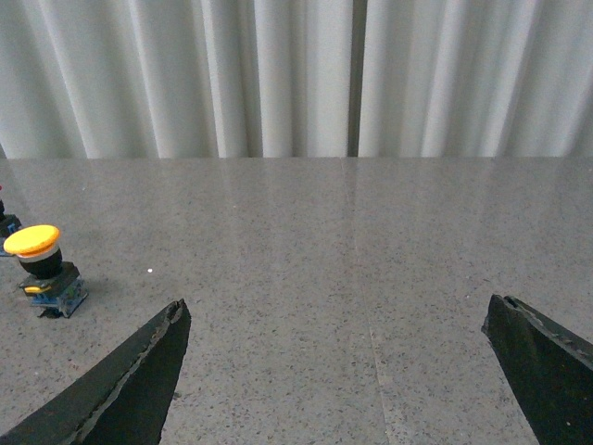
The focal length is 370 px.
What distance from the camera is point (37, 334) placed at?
0.999 ft

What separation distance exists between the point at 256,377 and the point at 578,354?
0.23m

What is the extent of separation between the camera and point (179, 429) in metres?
0.23

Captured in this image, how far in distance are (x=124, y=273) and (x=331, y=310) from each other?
0.21 m

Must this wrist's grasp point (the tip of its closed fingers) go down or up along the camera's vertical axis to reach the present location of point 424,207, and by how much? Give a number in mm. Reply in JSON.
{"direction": "up", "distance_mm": 49}

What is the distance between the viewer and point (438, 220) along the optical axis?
1.532 ft

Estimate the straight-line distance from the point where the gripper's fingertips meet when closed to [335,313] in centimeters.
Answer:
22.9

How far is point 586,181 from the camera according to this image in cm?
57.3

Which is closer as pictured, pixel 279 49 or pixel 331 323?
pixel 331 323

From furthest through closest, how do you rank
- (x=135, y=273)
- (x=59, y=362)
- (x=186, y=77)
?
(x=186, y=77)
(x=135, y=273)
(x=59, y=362)

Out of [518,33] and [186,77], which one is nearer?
[518,33]

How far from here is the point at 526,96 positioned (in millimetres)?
639

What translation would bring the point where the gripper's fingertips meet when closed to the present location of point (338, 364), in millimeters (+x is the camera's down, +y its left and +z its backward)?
(81, -24, -175)

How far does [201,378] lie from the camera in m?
0.27

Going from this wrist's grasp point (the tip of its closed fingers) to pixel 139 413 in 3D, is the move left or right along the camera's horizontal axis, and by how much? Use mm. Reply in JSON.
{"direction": "left", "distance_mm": 40}

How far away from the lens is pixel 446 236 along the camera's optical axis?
1.415 ft

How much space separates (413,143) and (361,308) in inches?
17.89

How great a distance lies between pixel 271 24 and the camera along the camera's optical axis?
1.938 feet

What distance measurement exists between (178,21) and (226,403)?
61.5 centimetres

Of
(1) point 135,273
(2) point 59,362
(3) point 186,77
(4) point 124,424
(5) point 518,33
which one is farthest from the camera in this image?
(3) point 186,77

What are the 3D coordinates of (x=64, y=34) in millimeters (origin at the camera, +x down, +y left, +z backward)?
(-316, 382, -601)

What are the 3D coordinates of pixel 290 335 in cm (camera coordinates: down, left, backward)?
(8.8, 0.5, -30.1)

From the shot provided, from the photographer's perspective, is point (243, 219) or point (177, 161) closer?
point (243, 219)

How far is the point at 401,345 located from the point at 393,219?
211 mm

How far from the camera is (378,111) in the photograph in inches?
25.53

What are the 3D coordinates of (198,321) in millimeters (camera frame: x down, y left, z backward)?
(81, 84, -316)

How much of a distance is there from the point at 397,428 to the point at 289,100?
0.56 metres
